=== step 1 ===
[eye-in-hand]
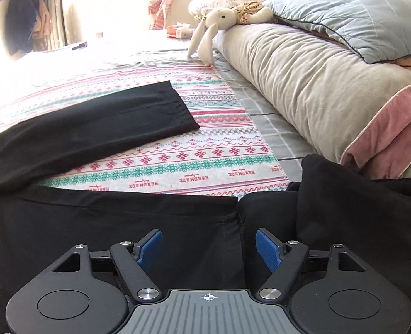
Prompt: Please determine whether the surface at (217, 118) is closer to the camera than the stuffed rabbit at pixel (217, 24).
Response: Yes

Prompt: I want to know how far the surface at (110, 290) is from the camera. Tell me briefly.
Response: Around 50 millimeters.

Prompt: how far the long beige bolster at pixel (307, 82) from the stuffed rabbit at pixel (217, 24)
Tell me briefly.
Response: About 447 millimeters.

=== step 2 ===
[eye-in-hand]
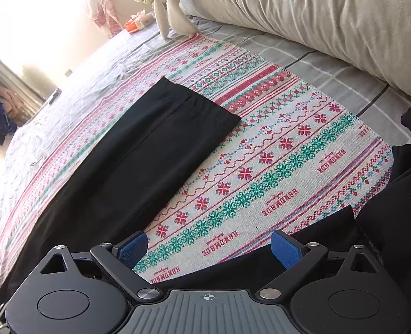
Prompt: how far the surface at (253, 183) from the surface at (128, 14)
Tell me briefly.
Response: 2268 millimeters

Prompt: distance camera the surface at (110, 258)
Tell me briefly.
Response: 73 millimeters from the camera.

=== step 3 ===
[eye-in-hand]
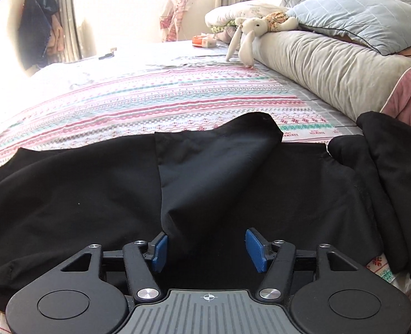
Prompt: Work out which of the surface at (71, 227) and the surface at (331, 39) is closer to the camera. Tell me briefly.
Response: The surface at (71, 227) is nearer.

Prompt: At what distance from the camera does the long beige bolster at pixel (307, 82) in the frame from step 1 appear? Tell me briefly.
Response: About 296 millimeters.

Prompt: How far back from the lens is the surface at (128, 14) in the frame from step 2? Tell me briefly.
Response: Depth: 1589 millimeters.

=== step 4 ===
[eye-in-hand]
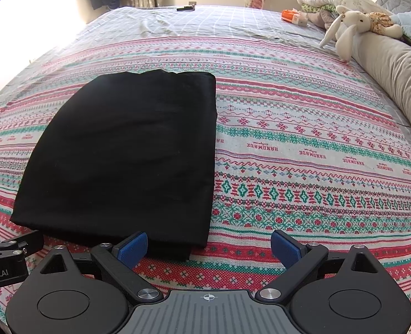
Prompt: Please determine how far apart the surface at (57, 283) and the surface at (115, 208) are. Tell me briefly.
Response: Around 136 millimeters.

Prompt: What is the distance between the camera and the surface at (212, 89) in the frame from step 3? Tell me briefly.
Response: Somewhere near 526 millimeters.

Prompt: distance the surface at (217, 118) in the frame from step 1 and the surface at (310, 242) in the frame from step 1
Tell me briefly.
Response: It's about 298 millimeters.

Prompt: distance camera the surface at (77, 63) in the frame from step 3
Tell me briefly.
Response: Approximately 1204 millimeters.

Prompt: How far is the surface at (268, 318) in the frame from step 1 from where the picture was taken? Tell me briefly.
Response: Roughly 41 millimeters from the viewpoint.

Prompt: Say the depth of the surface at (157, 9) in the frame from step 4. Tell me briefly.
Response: Estimated at 1123 millimeters.

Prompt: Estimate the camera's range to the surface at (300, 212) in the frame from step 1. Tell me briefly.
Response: That's 193 millimeters.

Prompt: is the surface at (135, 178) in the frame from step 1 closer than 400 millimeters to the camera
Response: Yes

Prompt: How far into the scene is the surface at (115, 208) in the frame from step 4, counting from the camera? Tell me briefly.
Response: 180 millimeters.

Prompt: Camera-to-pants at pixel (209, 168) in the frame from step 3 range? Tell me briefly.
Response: Depth: 243 millimeters.

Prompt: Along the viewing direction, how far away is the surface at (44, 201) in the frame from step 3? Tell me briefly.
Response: Its depth is about 220 millimeters.

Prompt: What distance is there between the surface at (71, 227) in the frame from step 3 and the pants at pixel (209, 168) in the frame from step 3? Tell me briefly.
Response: Roughly 182 millimeters in a straight line.

